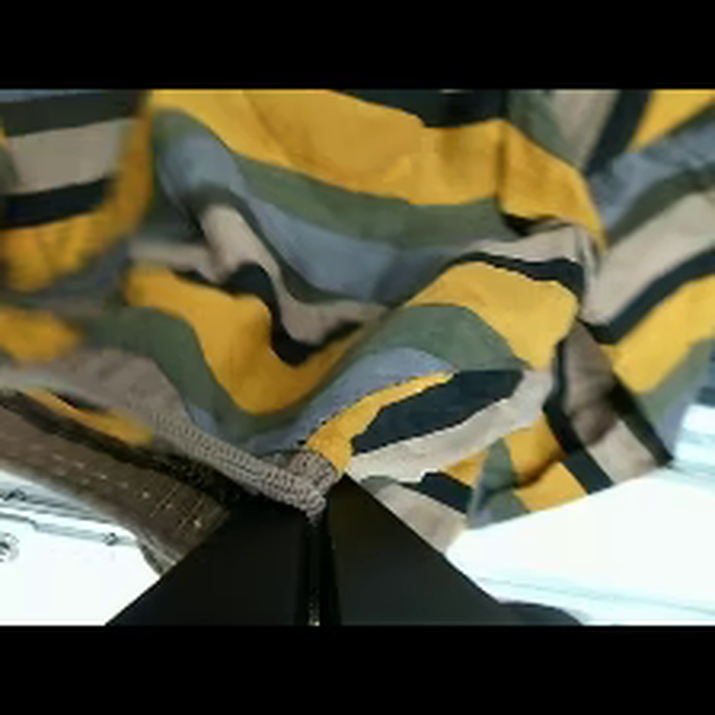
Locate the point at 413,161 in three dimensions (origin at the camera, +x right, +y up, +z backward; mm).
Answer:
(43, 99, -309)

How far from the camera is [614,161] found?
0.30m

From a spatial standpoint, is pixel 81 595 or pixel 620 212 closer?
pixel 620 212

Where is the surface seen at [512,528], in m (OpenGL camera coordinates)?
(0.110, -0.072, -0.401)

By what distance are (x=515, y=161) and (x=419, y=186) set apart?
0.04 meters

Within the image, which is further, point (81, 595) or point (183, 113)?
point (81, 595)

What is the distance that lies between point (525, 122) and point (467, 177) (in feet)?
0.10

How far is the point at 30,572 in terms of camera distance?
410mm

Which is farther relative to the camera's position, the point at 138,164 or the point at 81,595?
the point at 81,595

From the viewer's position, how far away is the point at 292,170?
0.31 m

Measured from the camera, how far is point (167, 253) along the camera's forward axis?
31.0 centimetres

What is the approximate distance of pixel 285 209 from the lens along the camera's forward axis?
1.026ft

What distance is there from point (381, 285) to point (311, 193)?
51mm

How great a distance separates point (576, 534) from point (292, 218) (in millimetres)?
234

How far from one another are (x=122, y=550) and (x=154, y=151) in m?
0.21

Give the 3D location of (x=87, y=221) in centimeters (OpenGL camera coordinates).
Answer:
(-9.6, 7.5, -31.8)

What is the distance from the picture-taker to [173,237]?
0.31 m

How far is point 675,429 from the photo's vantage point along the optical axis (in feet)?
1.15

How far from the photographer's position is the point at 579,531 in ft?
1.32

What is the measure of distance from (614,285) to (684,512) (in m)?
0.15

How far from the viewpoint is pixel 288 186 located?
312mm
